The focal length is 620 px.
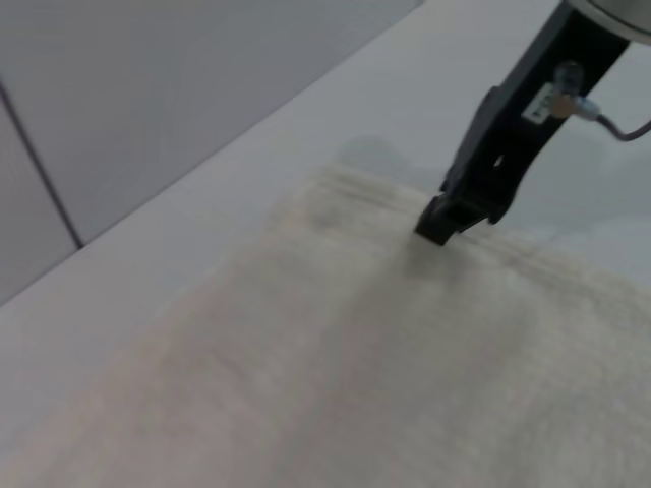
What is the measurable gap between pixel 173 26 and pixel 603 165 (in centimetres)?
27.3

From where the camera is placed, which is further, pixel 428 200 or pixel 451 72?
pixel 451 72

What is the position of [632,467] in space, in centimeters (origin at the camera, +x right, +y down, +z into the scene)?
(12.5, 8.8, 24.9)

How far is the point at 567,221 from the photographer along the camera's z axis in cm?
35.4

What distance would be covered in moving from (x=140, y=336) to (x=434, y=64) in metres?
0.317

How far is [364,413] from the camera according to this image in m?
0.281

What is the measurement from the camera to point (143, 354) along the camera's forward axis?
1.064 feet

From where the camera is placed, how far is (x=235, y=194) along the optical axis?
413mm

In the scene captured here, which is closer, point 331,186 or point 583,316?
point 583,316

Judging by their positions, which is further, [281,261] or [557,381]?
[281,261]

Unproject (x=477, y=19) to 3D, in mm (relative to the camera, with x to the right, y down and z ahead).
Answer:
(138, -197, 543)

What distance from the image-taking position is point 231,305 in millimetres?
340

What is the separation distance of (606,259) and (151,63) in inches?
11.01

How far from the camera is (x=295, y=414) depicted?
0.286 meters

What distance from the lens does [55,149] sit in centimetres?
35.3

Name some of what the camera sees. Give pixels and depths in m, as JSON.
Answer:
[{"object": "towel", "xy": [356, 367], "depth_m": 0.300}]

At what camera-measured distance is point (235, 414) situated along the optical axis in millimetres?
290

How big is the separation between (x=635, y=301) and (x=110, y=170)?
30.4 centimetres
